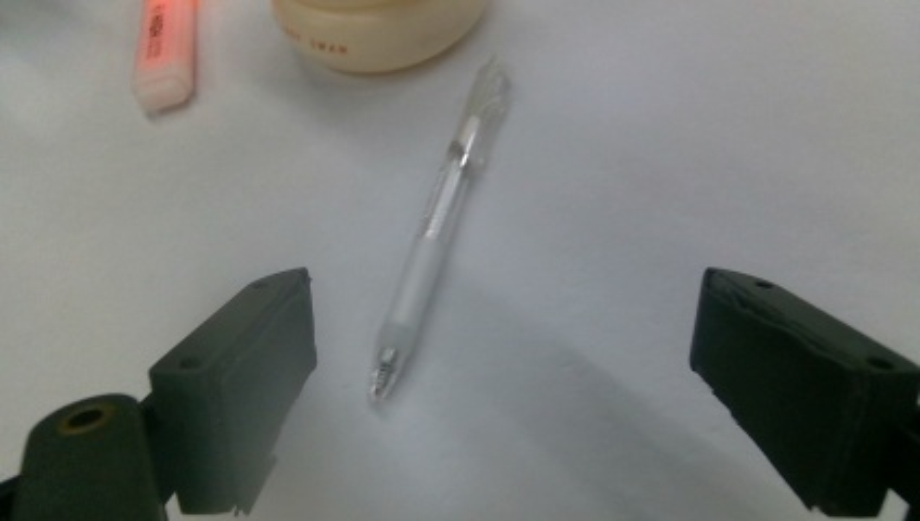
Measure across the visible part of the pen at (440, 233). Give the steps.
Real span ≈ 1.3 cm
Opposite edges: (420, 226), (453, 238)
Span in pixels = √((453 - 420)² + (238 - 226)²) = 35 px
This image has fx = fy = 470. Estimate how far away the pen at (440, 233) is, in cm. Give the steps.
Depth = focal length × real span / span in pixels = 470 × 1.3 / 35 = 17.5 cm
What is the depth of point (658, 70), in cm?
19.4
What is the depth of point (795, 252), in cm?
14.9
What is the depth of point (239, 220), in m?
0.182
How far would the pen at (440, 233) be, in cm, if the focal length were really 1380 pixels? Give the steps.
Depth = focal length × real span / span in pixels = 1380 × 1.3 / 35 = 51.3 cm
